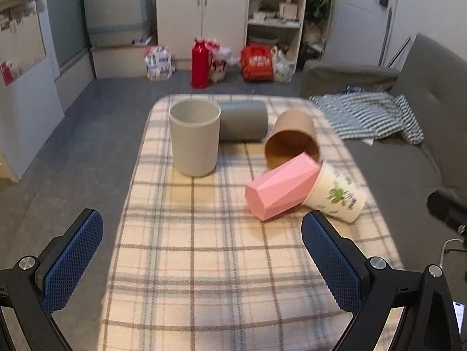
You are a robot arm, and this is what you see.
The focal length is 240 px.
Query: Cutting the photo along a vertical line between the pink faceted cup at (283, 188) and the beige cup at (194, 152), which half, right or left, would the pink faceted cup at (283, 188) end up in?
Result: right
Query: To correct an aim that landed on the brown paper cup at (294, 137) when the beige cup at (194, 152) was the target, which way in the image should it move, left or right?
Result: left
